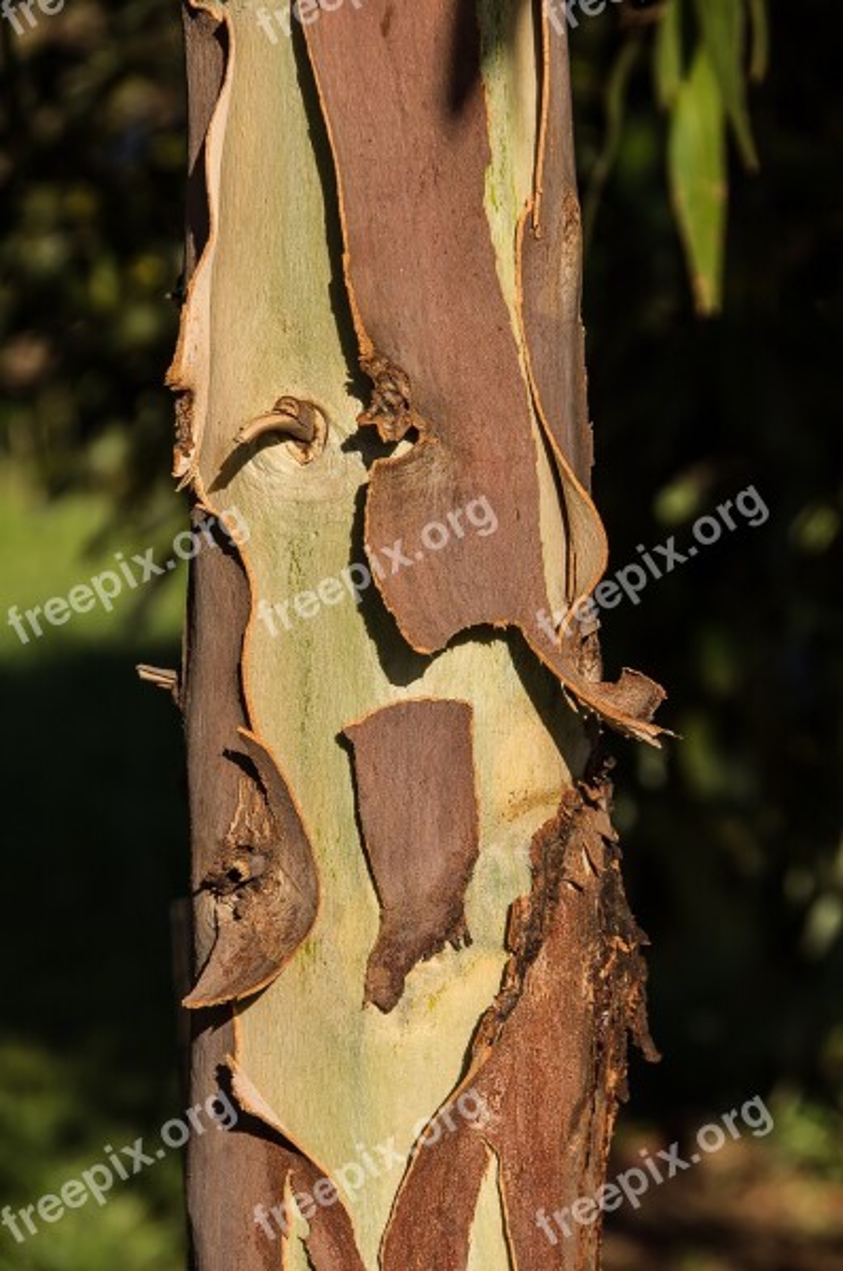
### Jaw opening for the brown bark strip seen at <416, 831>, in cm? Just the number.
4.2

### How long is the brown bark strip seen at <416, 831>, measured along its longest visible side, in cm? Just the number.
11.3

